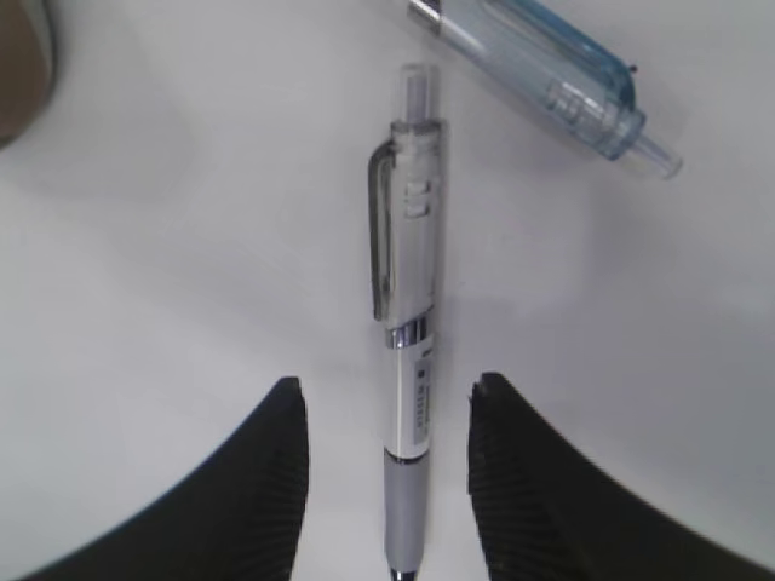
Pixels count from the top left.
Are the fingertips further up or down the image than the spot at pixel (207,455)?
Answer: In the image, the fingertips appear further up.
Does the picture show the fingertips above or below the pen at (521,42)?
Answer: The fingertips appear below the pen at (521,42) in the picture.
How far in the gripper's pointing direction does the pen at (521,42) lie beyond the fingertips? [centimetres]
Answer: About 2.0 centimetres along the axis.
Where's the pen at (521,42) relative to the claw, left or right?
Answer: Confirmed: right.
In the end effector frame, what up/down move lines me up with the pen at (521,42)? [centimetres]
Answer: Target offset 6.5 centimetres up.
